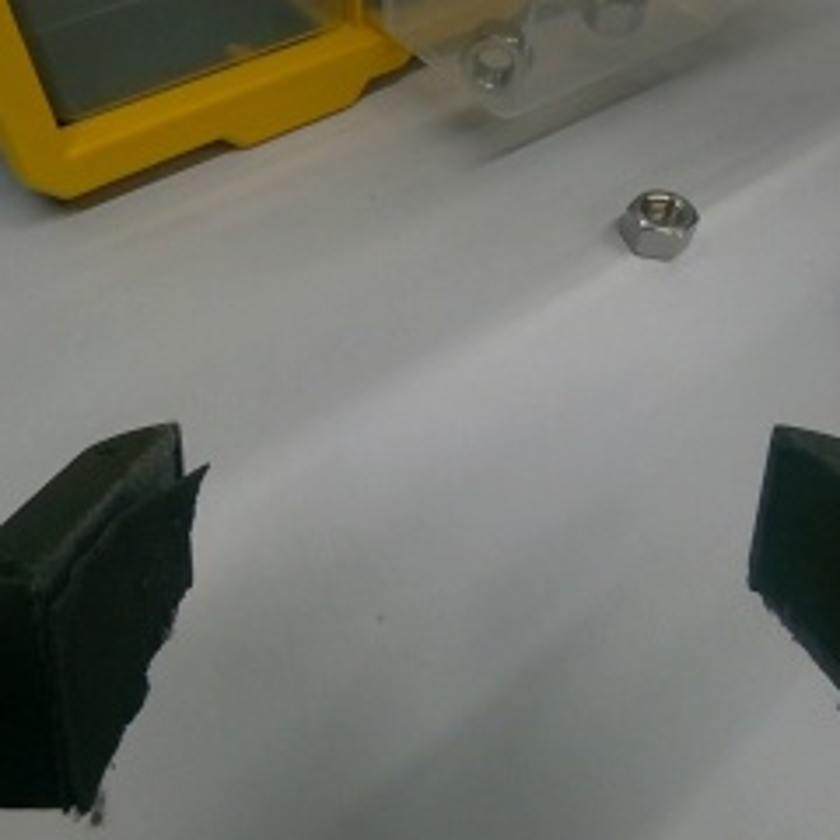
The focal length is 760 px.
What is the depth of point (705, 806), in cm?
16.3
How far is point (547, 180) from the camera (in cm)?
28.3
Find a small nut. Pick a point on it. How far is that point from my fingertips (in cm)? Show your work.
Where the fingertips would meet: at (471, 470), depth ≈ 11.4 cm
Small nut: at (659, 218), depth ≈ 26.0 cm
Forward = object depth - fingertip depth = 26.0 - 11.4 = 14.6 cm
Right of the fingertips ≈ 7.7 cm
Down from the fingertips ≈ -7.7 cm
Straight-line distance = sqrt(forward^2 + right^2 + down^2) = sqrt(14.6^2 + 7.7^2 + (-7.7)^2) = 18.2 cm
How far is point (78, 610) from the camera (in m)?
0.069
